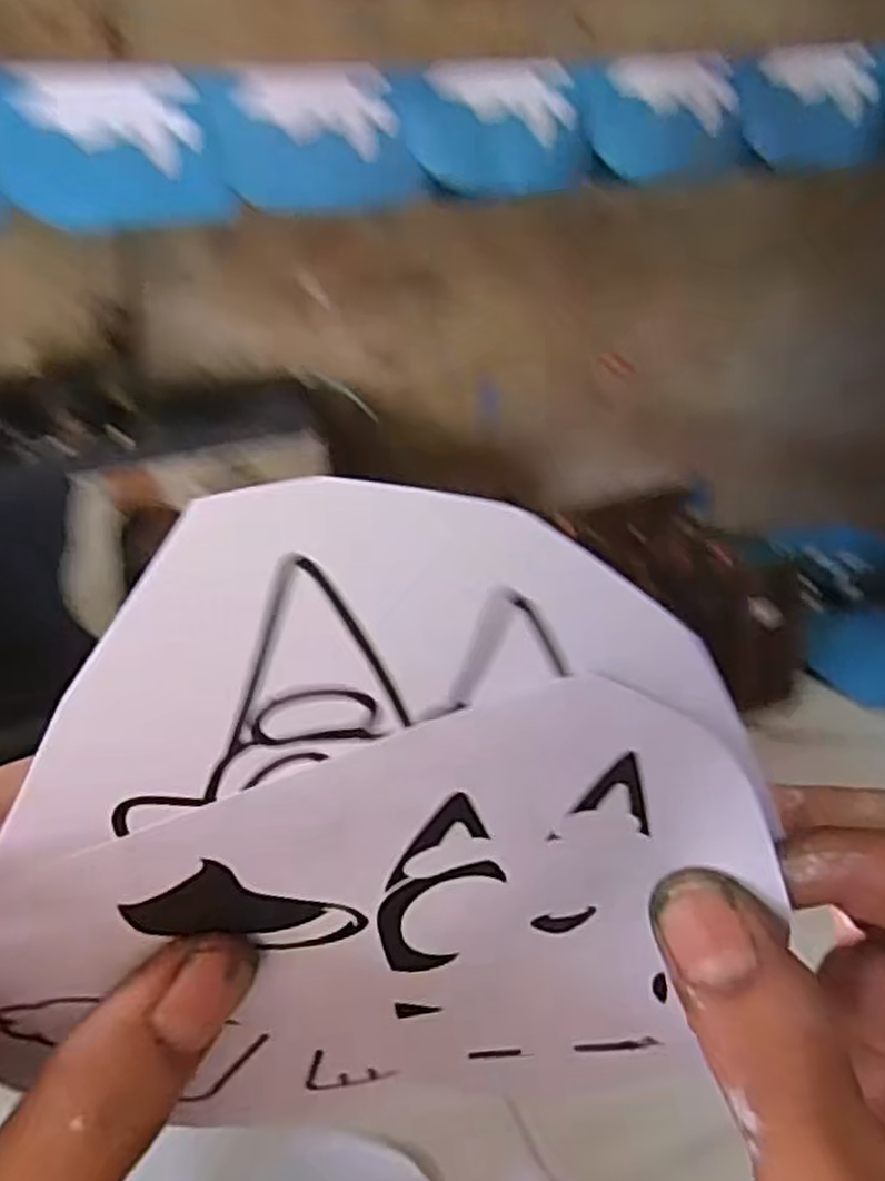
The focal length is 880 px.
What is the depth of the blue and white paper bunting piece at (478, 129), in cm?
84.2
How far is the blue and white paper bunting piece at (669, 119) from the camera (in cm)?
89.1
